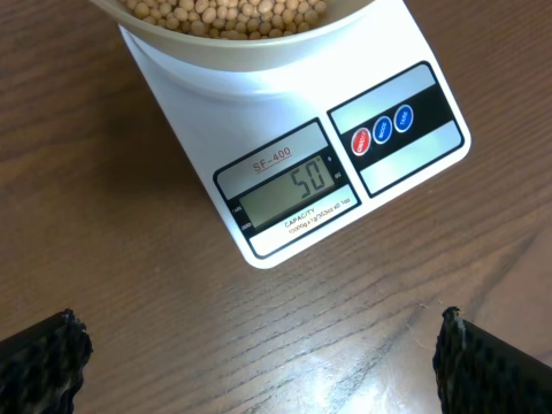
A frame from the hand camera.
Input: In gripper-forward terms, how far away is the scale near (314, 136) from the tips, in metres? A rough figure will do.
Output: ~0.14 m
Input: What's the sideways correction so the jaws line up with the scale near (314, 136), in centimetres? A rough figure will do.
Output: Right by 3 cm
